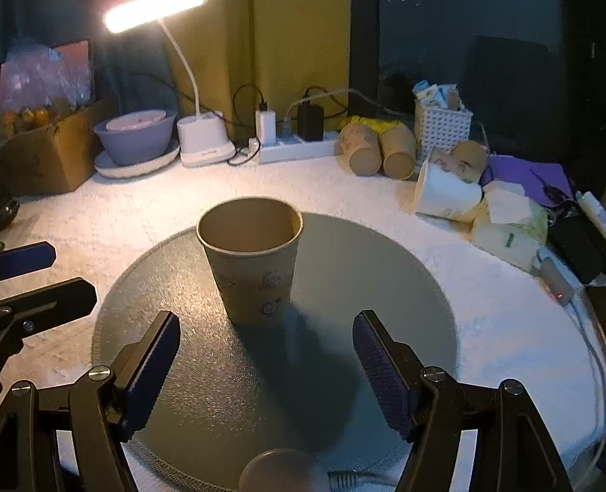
[request] Where along the depth axis is the white basket located at (444,125), counting from the camera? Report lengths in centimetres.
[reply] 46.0 cm
[request] Estimate the camera's range to the power strip located at (295,147). Report lengths in centimetres.
[reply] 51.6 cm
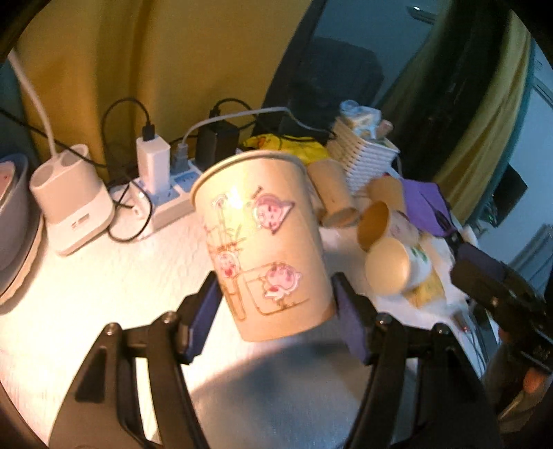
[request] Where along the depth axis is the green-print cup located at (397,266), counting from the camera? Report lengths in centimetres.
[reply] 22.6 cm
[request] Estimate the camera's range to the spot at (147,104). Report lengths in centimetres.
[reply] 17.9 cm
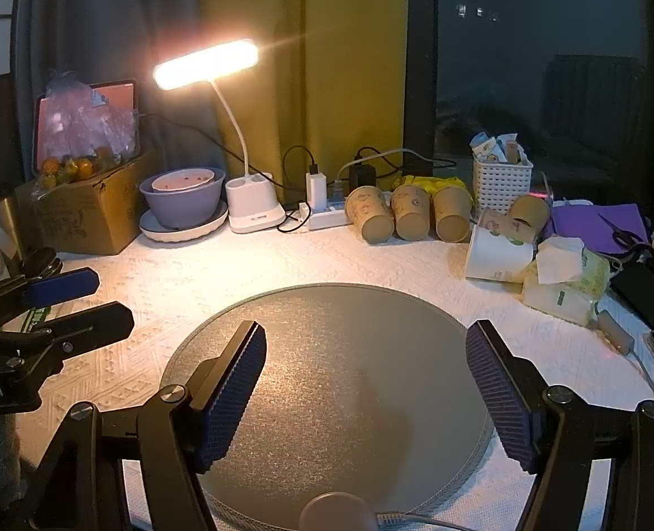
[request] Where along the depth axis is the plate located at (188,234), counting from the camera? Report lengths in centimetres.
[reply] 56.4 cm
[request] Estimate the camera's range to the white paper cup located at (497,253). Report lengths in centimetres.
[reply] 39.3 cm
